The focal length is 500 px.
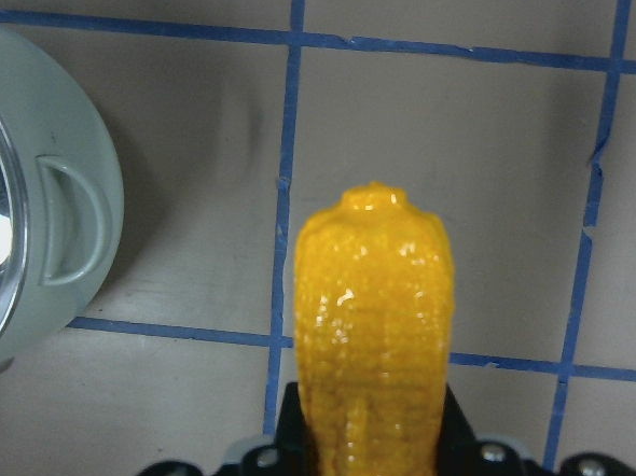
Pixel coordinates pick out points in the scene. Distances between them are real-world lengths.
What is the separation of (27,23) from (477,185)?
14.25 inches

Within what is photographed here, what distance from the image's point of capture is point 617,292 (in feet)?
1.26

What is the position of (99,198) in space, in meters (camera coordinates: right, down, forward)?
(-0.118, -0.021, 0.274)

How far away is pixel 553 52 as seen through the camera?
1.165 feet

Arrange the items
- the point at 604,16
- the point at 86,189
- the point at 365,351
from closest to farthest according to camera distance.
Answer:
the point at 365,351 → the point at 86,189 → the point at 604,16

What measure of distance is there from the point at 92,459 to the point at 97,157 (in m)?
0.28

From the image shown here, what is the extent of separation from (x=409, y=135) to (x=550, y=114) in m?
0.10

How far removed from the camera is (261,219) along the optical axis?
39.3 cm

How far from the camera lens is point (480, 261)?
387 millimetres

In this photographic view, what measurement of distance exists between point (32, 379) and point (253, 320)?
19.9cm

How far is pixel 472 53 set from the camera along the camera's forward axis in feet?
1.18

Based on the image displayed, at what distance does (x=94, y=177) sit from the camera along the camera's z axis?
320mm

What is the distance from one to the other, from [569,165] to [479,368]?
0.575 ft

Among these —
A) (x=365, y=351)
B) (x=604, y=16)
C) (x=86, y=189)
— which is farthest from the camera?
(x=604, y=16)

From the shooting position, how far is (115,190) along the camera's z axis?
13.75 inches

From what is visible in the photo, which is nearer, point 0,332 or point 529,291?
point 0,332

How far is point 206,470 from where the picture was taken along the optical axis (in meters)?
0.44

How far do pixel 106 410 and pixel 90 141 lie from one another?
0.781ft

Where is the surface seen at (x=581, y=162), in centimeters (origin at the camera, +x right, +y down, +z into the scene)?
(19.8, -5.7, 36.8)

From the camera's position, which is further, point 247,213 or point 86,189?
point 247,213

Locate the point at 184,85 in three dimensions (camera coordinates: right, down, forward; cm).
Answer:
(-10.1, -11.6, 37.8)

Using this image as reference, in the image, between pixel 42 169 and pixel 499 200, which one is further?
pixel 499 200

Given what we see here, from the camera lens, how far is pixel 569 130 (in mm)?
364
